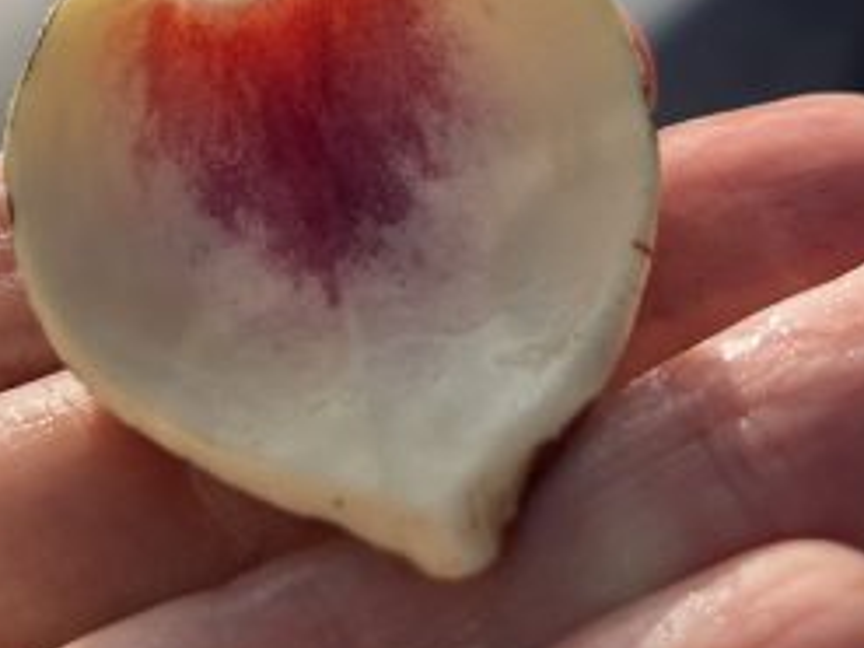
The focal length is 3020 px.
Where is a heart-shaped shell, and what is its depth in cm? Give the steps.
Location: (344, 204)
Opposite edges: (15, 232), (652, 183)
Span in pixels = √((652 - 15)² + (232 - 183)²) = 639 px
Real span ≈ 4.3 cm
Depth = focal length × real span / span in pixels = 3020 × 4.3 / 639 = 20.3 cm
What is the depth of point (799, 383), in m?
0.19
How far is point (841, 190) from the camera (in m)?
0.20
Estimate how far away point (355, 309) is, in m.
0.20
